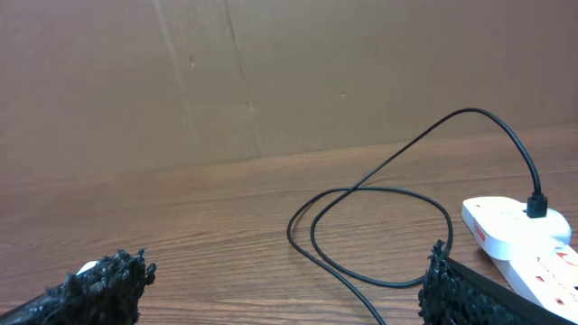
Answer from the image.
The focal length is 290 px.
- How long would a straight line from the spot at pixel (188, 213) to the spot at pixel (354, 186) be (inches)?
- Approx. 11.3 in.
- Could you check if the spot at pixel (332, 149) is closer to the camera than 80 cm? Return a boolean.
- True
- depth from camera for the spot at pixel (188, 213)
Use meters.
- Approx. 0.505 m.
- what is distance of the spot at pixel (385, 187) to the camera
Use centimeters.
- Approx. 46.5 cm.
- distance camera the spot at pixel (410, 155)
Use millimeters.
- Approx. 546 mm.
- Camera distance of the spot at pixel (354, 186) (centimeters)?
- Approx. 48.0 cm.
